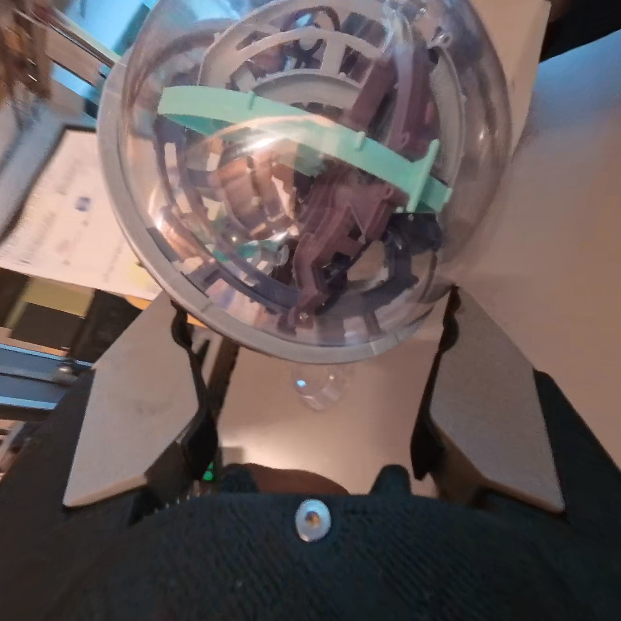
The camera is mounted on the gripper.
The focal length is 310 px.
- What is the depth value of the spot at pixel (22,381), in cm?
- 61.7 centimeters.
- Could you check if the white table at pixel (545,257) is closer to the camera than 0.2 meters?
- Nope.
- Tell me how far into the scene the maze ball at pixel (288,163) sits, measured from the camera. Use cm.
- 7.7 centimeters.
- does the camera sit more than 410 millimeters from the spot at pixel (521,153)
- Nope.
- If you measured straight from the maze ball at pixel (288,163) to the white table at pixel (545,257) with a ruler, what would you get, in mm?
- 254 millimeters.
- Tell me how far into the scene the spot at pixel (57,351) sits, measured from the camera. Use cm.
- 230.8 centimeters.
